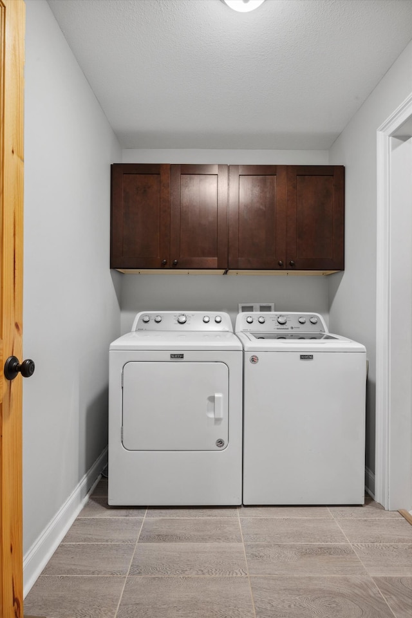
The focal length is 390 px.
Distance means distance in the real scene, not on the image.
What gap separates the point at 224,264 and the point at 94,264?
90cm

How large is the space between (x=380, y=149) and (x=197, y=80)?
1.07m

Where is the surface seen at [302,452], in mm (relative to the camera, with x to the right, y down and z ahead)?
(526, 777, 2098)

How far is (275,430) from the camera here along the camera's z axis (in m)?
2.09

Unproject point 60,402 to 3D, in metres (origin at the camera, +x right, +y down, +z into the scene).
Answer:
(-0.67, 0.43, 1.77)

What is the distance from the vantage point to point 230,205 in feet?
8.93

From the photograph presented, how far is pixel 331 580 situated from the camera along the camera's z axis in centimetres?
152

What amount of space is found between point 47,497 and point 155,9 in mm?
2100

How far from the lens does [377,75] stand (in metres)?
2.07

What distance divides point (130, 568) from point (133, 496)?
48cm

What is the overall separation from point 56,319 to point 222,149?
2008 millimetres

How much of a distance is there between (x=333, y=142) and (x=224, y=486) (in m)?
2.53

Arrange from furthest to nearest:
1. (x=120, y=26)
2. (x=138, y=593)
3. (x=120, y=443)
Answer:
(x=120, y=443) → (x=120, y=26) → (x=138, y=593)

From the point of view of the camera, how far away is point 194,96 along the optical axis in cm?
226

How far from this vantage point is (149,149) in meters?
3.04

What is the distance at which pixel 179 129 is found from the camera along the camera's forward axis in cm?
269

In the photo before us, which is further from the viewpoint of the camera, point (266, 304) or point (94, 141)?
point (266, 304)

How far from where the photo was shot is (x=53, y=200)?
168 cm

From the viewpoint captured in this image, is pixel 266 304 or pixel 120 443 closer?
pixel 120 443

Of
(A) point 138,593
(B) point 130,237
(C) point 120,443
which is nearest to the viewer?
(A) point 138,593

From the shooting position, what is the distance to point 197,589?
1.47 meters

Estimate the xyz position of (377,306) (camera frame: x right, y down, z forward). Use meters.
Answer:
(0.94, -0.02, 2.13)

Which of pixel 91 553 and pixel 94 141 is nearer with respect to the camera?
pixel 91 553
